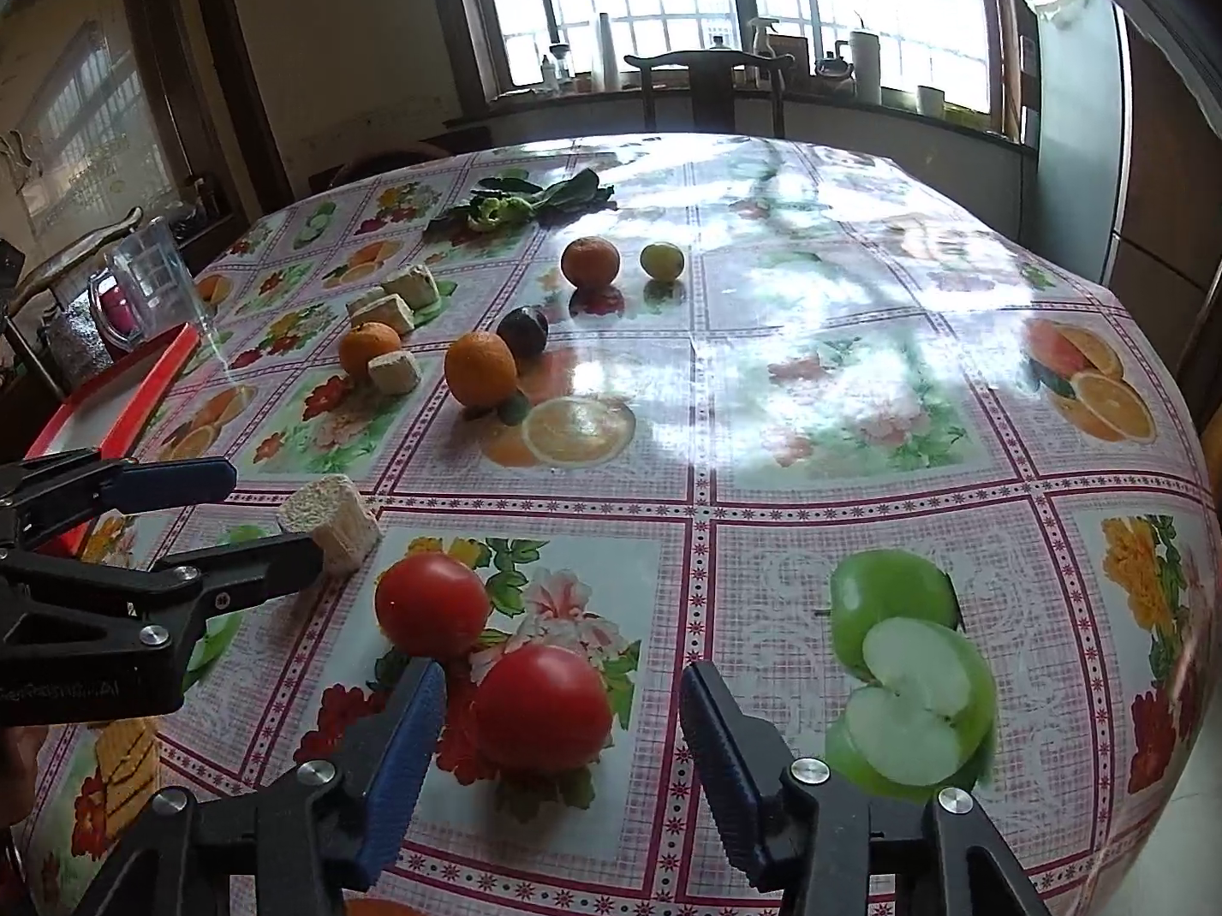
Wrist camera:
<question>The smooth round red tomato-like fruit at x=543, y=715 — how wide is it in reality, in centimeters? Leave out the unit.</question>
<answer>3.1</answer>
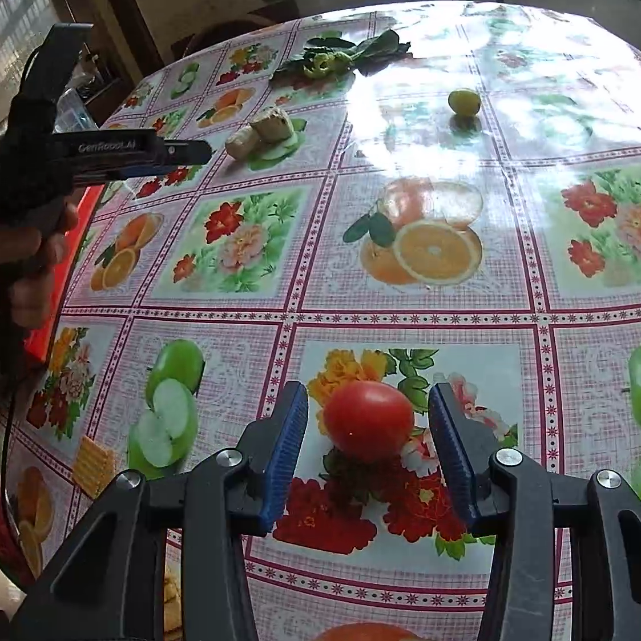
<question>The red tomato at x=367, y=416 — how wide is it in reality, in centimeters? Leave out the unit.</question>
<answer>3.2</answer>
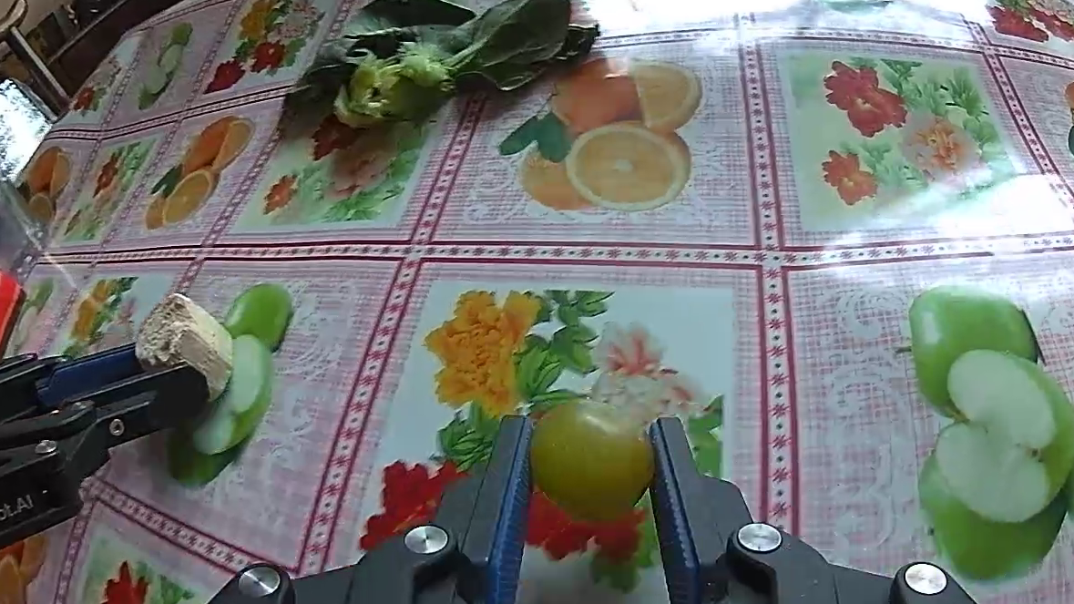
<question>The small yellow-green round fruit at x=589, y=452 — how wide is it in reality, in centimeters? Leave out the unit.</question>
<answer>2.6</answer>
